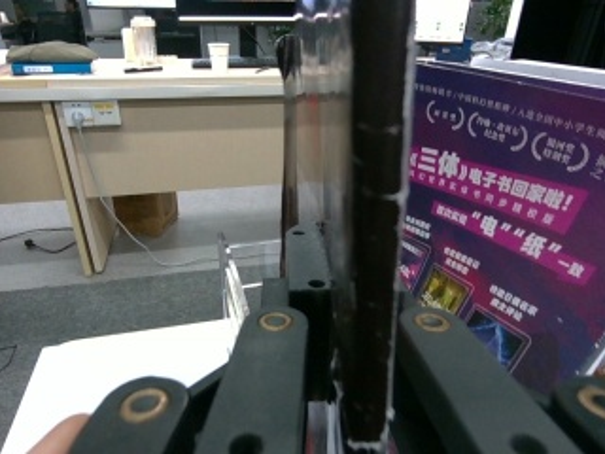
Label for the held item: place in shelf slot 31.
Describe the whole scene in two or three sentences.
A dark gripper is holding a thin, dark, upright object in the middle of an office. Behind it are a light wood desk with items on top and a grey carpet, with a white surface at the lower left. A purple poster with Chinese text stands on the right.

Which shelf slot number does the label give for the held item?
The label gives shelf slot 31.

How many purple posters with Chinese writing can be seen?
There is one purple poster with Chinese writing.

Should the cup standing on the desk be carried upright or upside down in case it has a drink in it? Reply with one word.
Upright

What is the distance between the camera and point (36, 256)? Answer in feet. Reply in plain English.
Point (36, 256) has a depth from the camera of 5.6 feet.

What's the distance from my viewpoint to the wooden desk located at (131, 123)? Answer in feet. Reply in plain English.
The wooden desk located at (131, 123) is at a depth of 4.5 feet.

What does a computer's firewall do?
Filters network traffic

